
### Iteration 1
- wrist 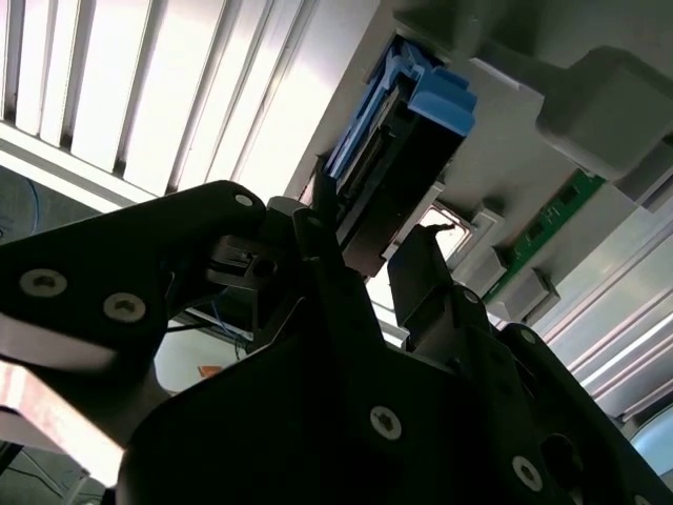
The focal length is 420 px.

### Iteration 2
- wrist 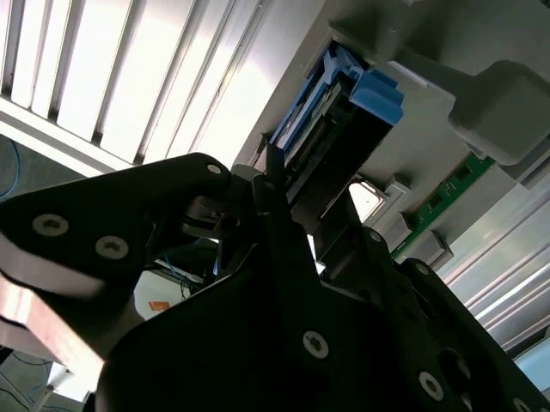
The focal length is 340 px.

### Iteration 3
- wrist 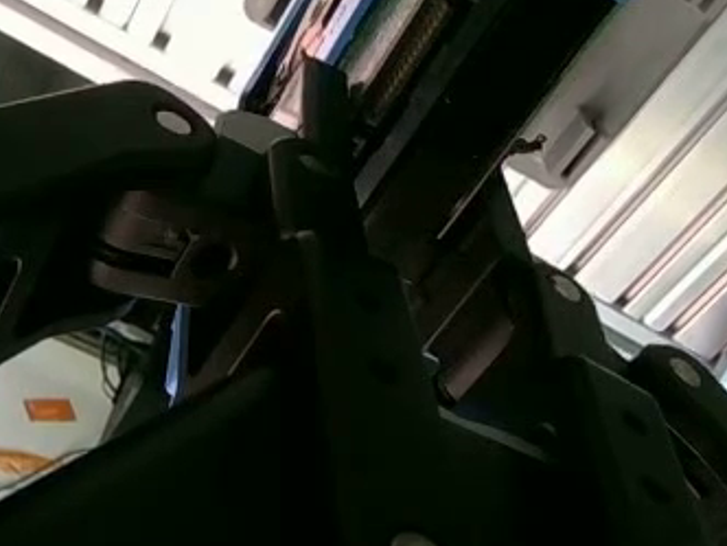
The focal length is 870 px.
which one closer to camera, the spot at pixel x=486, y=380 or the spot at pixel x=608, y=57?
the spot at pixel x=486, y=380
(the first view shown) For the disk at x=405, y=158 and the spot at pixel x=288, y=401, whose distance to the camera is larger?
the disk at x=405, y=158
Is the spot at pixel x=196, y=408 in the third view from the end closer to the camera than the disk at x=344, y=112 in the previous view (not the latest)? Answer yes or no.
yes
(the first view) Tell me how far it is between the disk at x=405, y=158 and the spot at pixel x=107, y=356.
around 0.085 m
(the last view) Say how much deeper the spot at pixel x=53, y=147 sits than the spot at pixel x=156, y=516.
around 0.028 m
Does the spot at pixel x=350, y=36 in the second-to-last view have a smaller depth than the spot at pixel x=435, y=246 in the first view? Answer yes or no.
no
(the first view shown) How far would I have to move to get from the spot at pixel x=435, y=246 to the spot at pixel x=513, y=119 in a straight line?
around 0.147 m
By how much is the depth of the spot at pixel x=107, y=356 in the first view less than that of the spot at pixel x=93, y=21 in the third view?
0.395 m
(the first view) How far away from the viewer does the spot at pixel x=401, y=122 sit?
around 0.110 m
